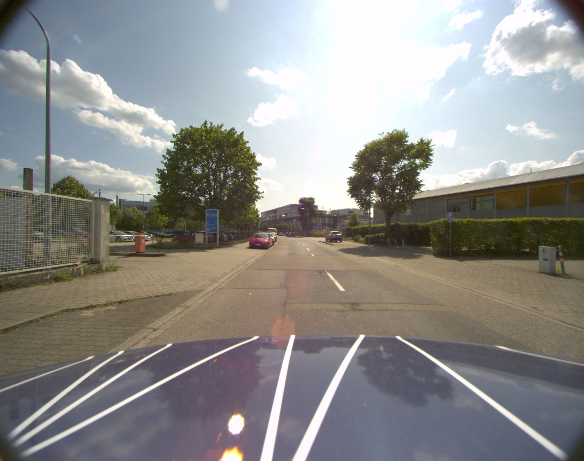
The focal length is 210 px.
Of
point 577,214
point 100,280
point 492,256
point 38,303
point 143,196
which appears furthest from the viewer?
point 143,196

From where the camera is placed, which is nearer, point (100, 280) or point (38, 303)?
point (38, 303)

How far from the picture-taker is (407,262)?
1203 centimetres

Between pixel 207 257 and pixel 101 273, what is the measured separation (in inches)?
211

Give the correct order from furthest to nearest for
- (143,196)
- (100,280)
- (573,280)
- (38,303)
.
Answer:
(143,196), (573,280), (100,280), (38,303)

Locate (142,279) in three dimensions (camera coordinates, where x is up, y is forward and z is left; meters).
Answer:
(-1.49, 6.55, 4.79)

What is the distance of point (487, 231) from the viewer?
480 inches

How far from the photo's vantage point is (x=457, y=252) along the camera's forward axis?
512 inches

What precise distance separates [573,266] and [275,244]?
74.3 ft

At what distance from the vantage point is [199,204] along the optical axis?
66.7 ft

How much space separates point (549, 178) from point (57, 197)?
5457 centimetres

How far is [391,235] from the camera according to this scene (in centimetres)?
2320

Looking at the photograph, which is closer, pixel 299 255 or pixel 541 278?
pixel 541 278

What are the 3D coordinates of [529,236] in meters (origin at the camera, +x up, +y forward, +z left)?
(-0.19, 11.83, -13.61)

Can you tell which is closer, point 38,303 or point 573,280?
point 38,303

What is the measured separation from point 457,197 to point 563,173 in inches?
365

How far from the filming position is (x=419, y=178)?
77.9 feet

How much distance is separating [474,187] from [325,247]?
23.7m

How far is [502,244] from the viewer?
1226cm

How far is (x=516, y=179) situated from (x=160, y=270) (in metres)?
38.8

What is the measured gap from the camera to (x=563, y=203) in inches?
830

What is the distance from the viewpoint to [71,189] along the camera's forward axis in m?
24.3

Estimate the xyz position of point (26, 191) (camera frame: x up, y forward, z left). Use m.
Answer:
(1.43, 7.05, 9.17)
